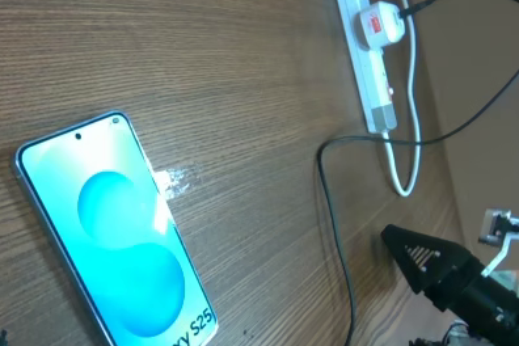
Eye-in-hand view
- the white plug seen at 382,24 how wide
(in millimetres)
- approx. 45 mm
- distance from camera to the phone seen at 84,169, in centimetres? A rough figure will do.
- approx. 21 cm
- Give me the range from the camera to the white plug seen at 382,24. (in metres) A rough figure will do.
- approx. 0.49 m
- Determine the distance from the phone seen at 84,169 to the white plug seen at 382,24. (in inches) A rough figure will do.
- approx. 17 in
